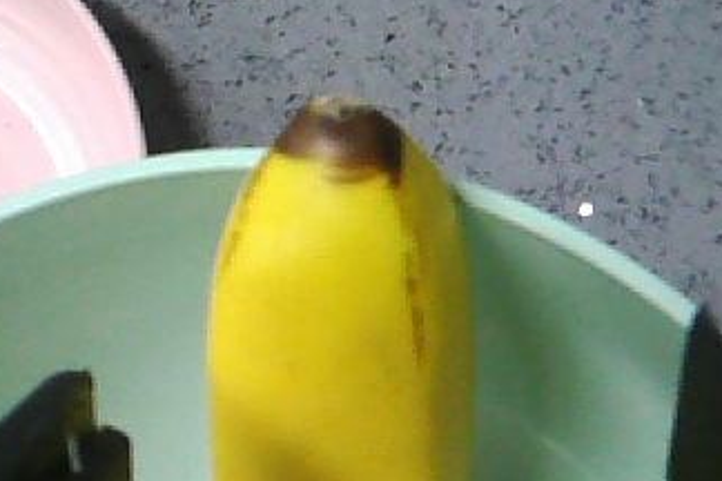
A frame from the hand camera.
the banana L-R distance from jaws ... 0.7 cm left
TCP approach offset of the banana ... 2.4 cm
